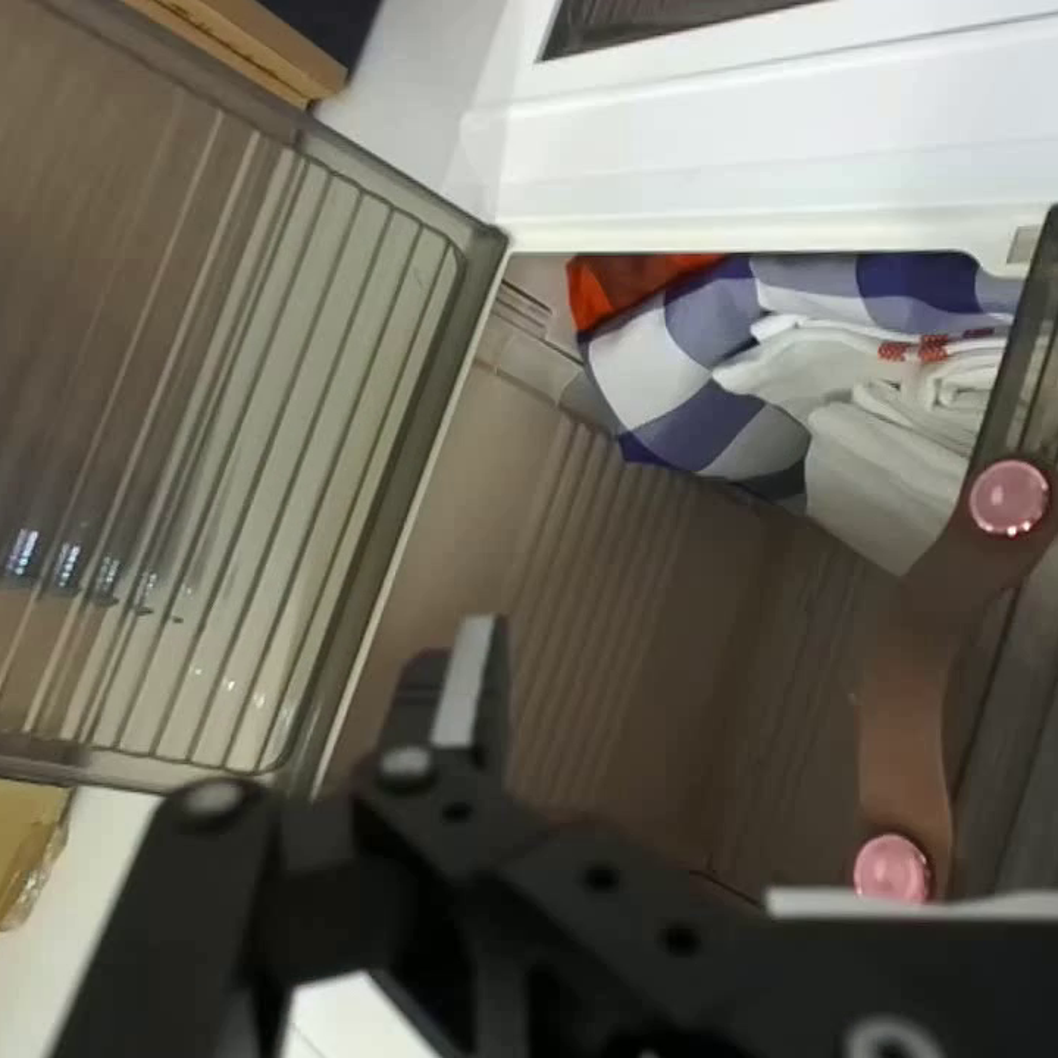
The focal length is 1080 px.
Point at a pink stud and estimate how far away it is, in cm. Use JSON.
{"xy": [1010, 494], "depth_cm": 20.6}
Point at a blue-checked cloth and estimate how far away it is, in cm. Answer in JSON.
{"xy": [709, 431], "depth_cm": 42.2}
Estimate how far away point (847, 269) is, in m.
0.322
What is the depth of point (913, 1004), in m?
0.077
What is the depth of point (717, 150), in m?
0.291
